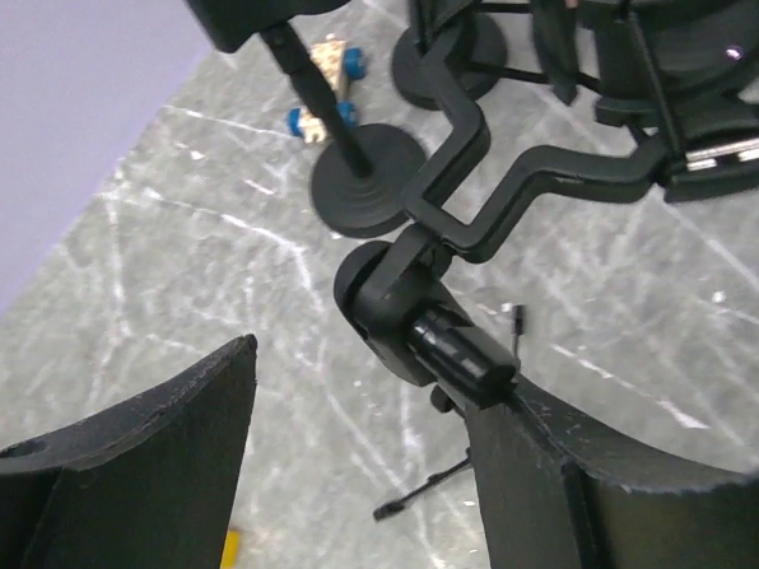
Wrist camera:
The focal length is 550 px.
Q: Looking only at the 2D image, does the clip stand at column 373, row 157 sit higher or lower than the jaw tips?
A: higher
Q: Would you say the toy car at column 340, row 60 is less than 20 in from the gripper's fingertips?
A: yes
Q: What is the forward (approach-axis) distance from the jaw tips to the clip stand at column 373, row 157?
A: 31.1 cm
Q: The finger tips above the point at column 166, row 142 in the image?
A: no
